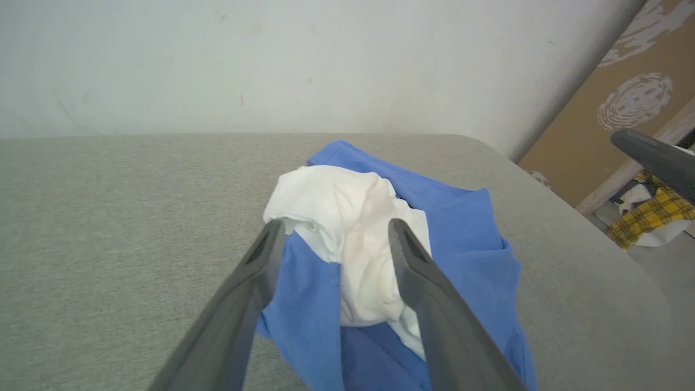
brown patterned panel visible:
yes
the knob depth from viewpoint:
no knob visible
the surface at (187, 104) observed depth:
46.7 cm
